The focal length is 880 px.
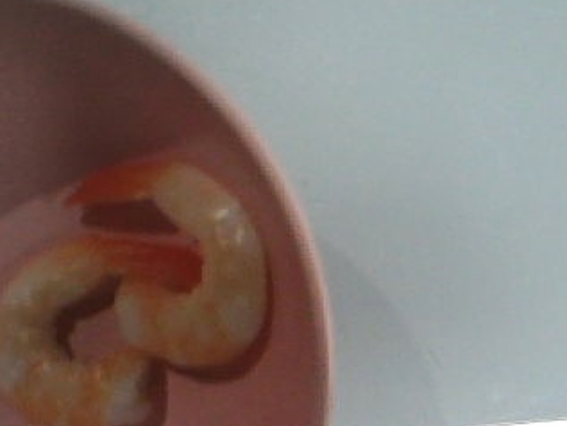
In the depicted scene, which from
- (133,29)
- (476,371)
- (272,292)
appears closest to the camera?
(133,29)

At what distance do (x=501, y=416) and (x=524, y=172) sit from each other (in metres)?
0.060

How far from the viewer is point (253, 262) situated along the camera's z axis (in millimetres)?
185

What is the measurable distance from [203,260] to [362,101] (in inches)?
2.32

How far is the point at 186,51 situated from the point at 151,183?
0.041 metres

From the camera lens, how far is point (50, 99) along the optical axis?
0.187m

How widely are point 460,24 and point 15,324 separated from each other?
5.04 inches

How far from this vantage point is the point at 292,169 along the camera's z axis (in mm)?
218

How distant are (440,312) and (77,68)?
10.2cm

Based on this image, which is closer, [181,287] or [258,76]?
[181,287]

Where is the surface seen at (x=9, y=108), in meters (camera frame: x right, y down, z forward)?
(-0.057, -0.022, 0.190)

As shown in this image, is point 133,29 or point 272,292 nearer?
point 133,29

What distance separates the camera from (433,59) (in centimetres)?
21.9

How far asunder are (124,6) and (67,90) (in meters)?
0.044

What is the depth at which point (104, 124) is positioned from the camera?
192mm

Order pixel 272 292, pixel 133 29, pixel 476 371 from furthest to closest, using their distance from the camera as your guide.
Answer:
pixel 476 371
pixel 272 292
pixel 133 29

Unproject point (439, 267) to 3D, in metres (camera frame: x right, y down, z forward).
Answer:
(0.038, 0.013, 0.216)

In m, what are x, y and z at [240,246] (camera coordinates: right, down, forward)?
(-0.009, 0.007, 0.185)

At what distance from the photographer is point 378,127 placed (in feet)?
0.715

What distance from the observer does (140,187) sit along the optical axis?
19.6 cm

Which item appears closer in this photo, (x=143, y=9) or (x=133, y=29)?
(x=133, y=29)

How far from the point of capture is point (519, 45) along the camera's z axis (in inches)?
8.60

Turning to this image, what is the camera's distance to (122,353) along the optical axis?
200 mm
